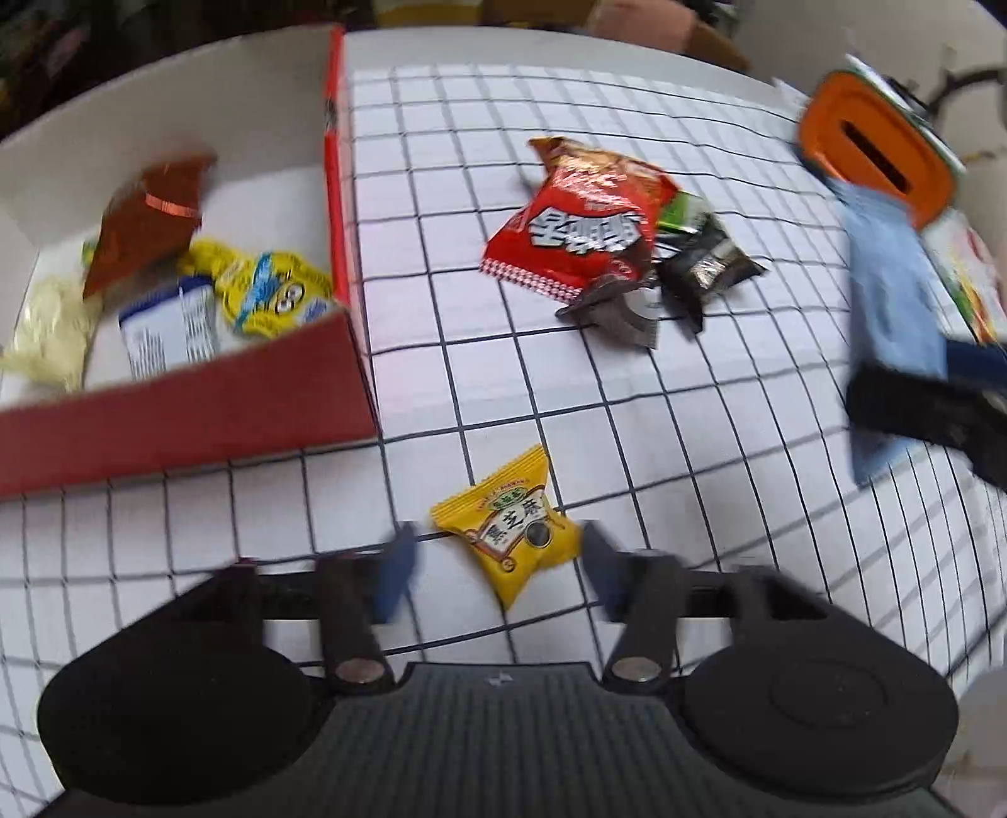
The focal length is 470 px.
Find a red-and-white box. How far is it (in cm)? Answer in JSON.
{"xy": [246, 97], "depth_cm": 20.4}
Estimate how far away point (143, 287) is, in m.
0.220
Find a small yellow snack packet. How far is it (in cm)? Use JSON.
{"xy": [508, 521], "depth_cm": 20.3}
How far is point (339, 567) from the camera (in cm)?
9.6
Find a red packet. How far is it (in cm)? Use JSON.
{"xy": [589, 223], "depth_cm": 24.4}
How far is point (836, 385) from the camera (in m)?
0.277
